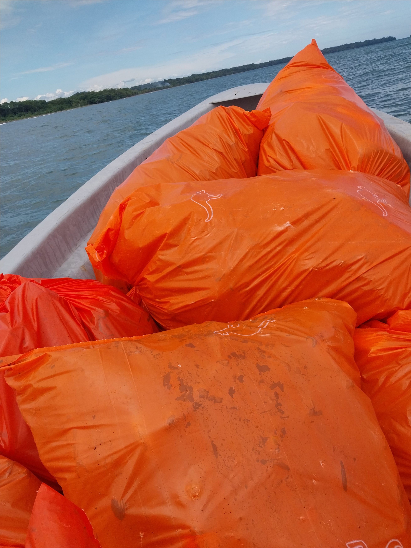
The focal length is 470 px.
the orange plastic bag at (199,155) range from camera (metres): 1.30
